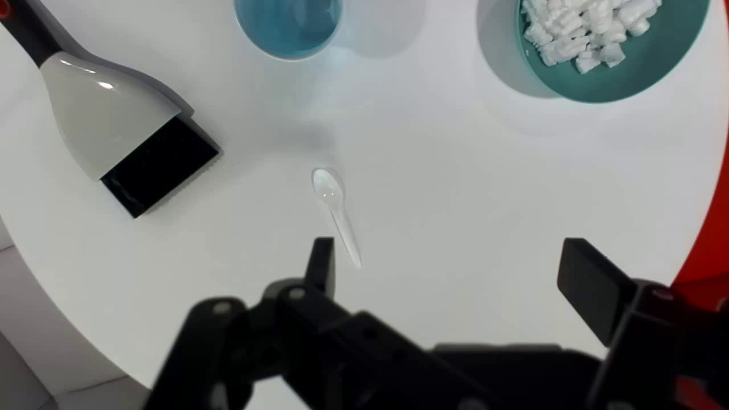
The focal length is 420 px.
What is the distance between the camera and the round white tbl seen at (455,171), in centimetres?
52.0 centimetres
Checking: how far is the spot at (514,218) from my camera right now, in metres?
0.539 metres
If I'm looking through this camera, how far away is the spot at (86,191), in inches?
22.0 inches
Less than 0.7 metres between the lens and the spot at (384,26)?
yes
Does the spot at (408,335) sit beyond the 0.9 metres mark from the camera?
no
